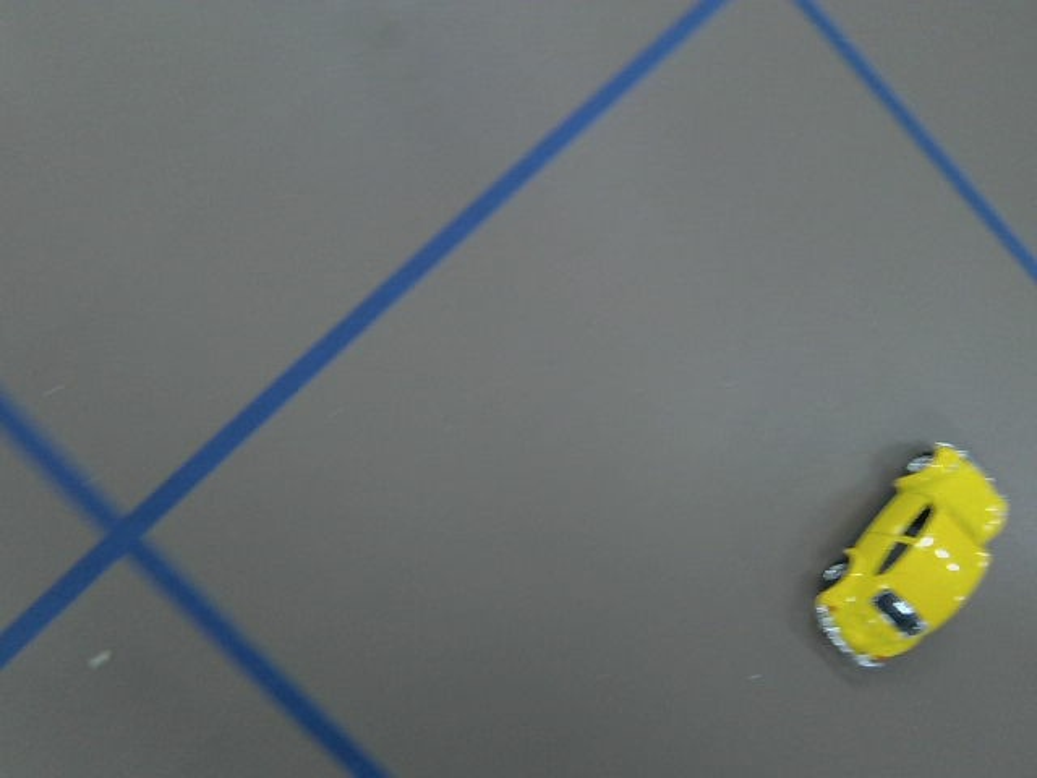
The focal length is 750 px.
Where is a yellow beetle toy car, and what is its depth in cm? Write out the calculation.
Location: (919, 559)
Opposite edges: (843, 652), (983, 473)
Apparent span = sqrt((983 - 843)**2 + (652 - 473)**2) = 227 px
True span ~ 10.7 cm
Distance from the camera = focal length * true span / apparent span = 750 * 10.7 / 227 = 35.4 cm
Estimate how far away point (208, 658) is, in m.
0.300
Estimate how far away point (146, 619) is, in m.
0.297
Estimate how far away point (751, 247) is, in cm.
36.8
